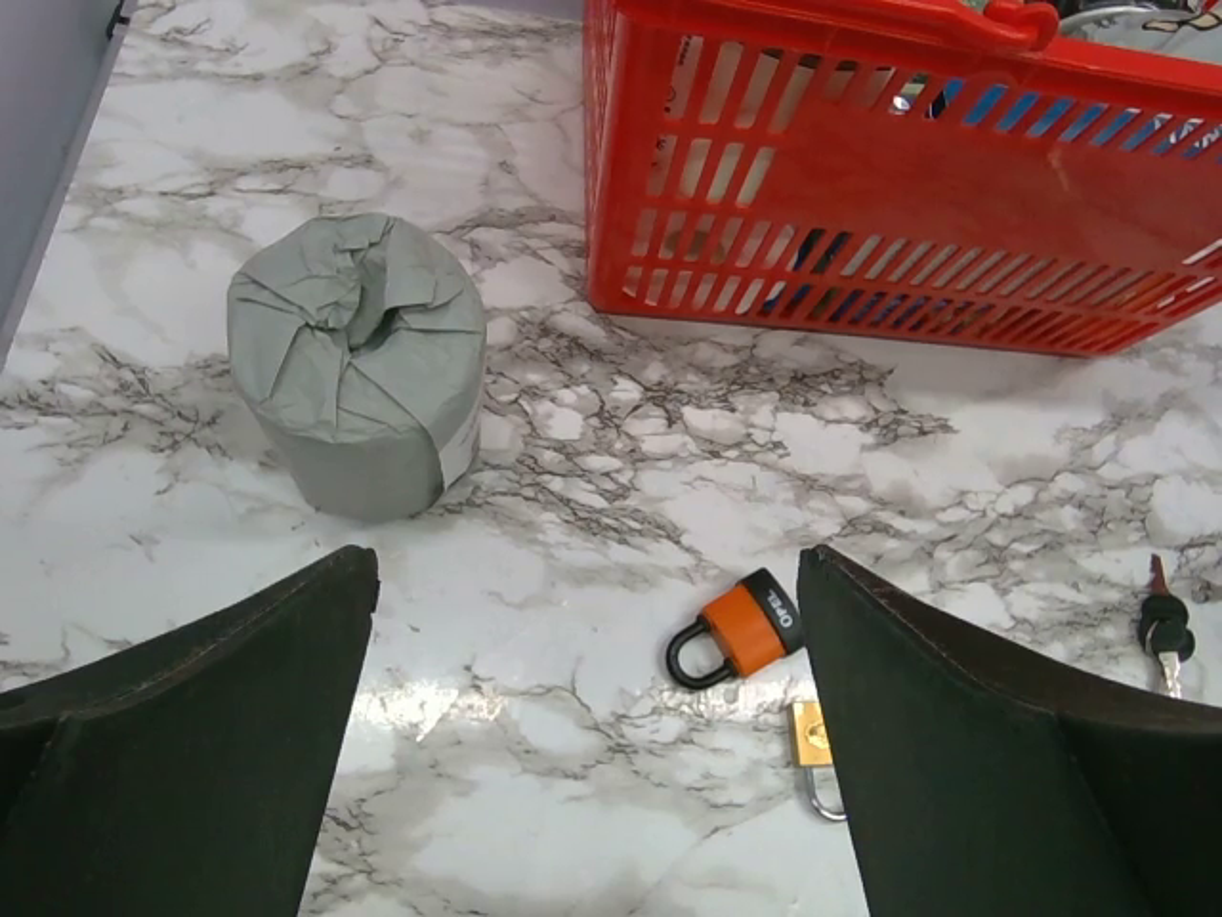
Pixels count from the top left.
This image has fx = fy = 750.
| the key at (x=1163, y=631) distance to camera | 0.436 m |
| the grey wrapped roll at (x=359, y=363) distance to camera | 0.294 m |
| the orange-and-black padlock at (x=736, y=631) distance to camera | 0.380 m |
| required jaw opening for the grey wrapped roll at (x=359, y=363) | 0.101 m |
